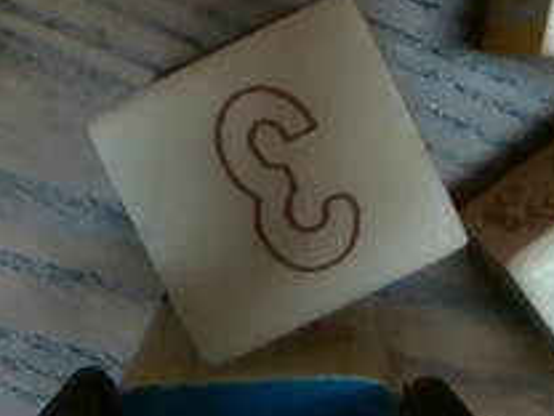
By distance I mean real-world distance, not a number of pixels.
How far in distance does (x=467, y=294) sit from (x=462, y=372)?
0.44 inches

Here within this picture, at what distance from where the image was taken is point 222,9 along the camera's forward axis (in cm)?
11.5

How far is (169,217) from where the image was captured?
0.09 m

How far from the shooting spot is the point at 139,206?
0.09m

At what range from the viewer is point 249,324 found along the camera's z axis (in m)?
0.09

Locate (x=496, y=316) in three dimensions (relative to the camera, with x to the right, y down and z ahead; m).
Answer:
(0.031, 0.015, 0.122)

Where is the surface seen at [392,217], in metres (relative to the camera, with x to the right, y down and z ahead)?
(0.012, 0.001, 0.089)

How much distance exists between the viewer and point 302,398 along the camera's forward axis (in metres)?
0.08

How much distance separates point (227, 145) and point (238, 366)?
0.87 inches

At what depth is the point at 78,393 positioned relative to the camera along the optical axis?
8.6cm

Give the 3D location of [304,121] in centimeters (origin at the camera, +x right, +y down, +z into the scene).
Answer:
(0.3, -0.9, 8.7)

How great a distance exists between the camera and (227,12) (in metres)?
0.12

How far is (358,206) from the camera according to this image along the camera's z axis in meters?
0.09

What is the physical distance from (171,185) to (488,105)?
50 millimetres

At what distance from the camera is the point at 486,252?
0.330 feet
